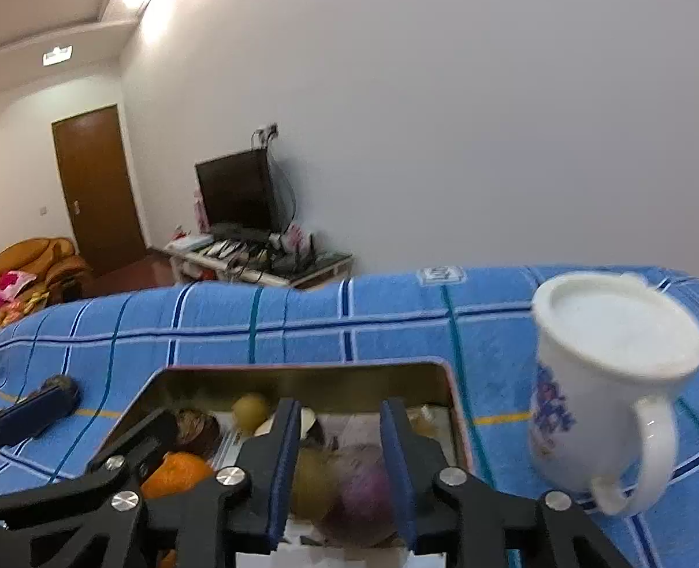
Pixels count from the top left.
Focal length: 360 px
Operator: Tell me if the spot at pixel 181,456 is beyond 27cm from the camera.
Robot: no
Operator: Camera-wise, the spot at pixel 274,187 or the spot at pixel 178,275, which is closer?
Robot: spot at pixel 274,187
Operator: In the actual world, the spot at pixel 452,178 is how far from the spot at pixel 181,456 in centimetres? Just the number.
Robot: 118.5
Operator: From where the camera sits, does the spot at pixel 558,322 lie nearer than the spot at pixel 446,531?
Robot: no
